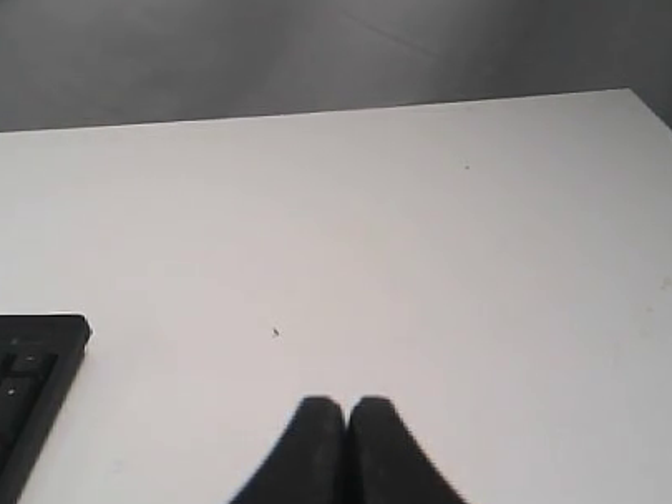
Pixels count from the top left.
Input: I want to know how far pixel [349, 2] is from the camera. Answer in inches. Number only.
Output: 33.6
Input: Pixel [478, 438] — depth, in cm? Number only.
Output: 35.3
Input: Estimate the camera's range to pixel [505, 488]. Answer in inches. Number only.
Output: 13.0
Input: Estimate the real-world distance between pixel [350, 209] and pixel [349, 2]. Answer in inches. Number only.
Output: 15.8
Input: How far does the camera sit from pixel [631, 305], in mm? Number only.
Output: 429
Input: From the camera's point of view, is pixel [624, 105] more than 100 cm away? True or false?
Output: false
